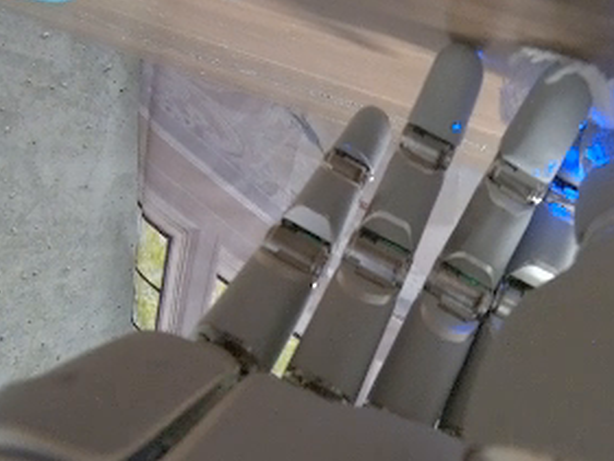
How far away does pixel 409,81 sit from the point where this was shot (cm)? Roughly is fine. Around 20 centimeters.
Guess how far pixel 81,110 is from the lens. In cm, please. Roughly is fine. That's 80 centimeters.
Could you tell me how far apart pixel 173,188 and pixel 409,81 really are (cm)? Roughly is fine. Approximately 58 centimeters.
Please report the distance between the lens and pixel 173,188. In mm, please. The camera is 745 millimeters from pixel 173,188.
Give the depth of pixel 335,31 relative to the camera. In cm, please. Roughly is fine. Pixel 335,31 sits about 17 centimeters away.
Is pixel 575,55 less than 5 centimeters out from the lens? No
